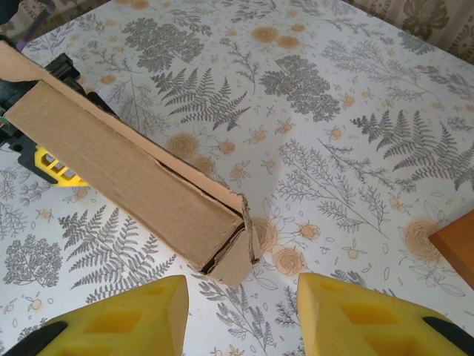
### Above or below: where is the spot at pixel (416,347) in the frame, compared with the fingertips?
below

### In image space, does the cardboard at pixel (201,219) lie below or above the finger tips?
above

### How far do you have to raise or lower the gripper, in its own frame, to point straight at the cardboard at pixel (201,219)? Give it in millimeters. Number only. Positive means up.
-21

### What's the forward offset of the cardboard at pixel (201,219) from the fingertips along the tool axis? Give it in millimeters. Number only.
72

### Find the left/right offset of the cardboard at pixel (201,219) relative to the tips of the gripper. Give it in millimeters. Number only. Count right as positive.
-22

